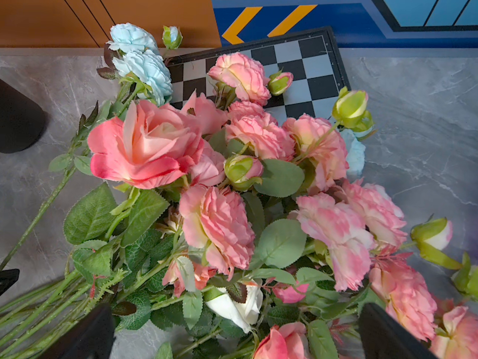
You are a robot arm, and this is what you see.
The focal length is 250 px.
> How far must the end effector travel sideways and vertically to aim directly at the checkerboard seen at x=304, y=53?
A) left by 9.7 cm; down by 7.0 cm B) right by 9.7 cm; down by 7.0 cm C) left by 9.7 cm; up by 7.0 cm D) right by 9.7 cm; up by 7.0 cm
D) right by 9.7 cm; up by 7.0 cm
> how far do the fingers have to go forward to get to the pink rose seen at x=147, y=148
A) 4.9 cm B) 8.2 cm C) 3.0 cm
B) 8.2 cm
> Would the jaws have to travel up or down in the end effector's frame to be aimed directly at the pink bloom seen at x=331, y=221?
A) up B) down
B) down
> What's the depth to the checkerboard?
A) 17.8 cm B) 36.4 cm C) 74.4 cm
B) 36.4 cm
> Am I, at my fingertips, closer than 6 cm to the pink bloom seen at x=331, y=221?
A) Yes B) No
B) No
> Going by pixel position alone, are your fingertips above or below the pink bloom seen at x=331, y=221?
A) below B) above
A) below
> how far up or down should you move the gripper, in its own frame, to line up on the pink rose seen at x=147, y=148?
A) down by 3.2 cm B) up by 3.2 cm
B) up by 3.2 cm
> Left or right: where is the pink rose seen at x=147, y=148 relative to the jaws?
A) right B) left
B) left
